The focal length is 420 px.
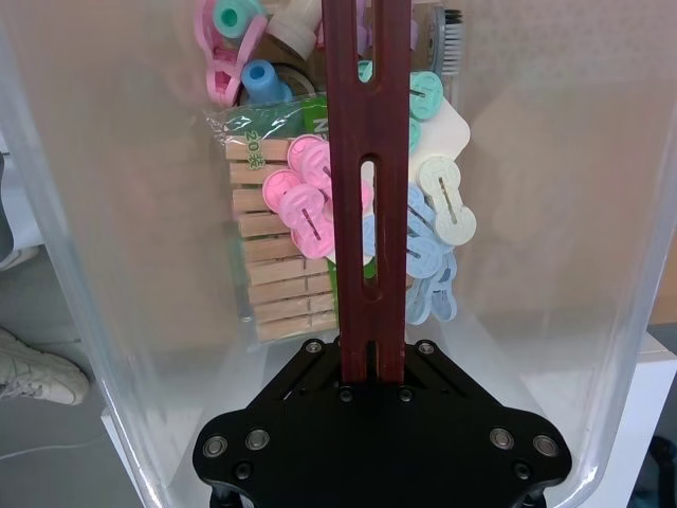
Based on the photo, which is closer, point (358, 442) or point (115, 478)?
point (358, 442)

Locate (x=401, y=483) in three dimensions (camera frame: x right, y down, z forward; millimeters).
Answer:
(16, 55, 100)

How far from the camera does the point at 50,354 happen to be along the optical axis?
0.997 meters

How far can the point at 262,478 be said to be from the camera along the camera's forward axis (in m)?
0.102

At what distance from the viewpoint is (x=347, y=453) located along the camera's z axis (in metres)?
0.107

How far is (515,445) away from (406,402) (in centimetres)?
3.0

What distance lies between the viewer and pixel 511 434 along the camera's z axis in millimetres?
112

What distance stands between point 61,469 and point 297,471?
1460 mm

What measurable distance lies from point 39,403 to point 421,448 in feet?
4.248

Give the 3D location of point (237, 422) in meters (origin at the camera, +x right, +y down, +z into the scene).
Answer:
(-0.028, 0.047, 0.117)

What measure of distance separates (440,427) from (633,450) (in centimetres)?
42.1

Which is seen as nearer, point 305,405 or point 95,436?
point 305,405

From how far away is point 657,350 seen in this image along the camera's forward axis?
36.5 centimetres

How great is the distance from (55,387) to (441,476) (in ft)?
3.709

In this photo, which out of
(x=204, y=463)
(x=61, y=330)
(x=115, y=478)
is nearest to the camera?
(x=204, y=463)

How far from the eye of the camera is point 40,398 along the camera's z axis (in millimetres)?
965

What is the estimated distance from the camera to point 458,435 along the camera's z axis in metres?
0.111

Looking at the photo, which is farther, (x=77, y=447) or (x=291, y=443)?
(x=77, y=447)

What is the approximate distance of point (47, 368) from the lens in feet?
3.142

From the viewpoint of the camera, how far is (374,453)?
107 mm

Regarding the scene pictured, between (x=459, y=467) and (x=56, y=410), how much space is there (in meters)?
1.292

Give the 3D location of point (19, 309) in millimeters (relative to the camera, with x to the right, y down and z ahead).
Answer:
(-727, 126, 944)

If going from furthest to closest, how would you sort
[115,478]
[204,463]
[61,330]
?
[115,478] → [61,330] → [204,463]
